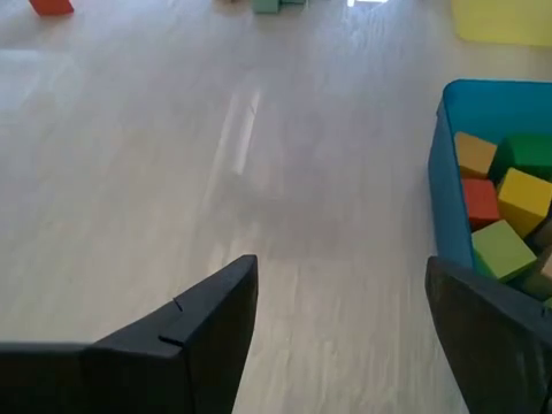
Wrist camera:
[request] Estimate depth: the spot at (165, 335). Give it in centimetres. Number only.
[reply] 6.3
[request] Estimate depth: the spot at (270, 140). Give it in centimetres. Number only.
[reply] 31.9
[request] Estimate depth: the spot at (324, 392). Give it in centimetres. Number only.
[reply] 21.0
[request] Estimate depth: the spot at (354, 266). Give it in centimetres. Number only.
[reply] 25.0
[request] Estimate depth: the spot at (269, 260). Give it in centimetres. Number only.
[reply] 25.8
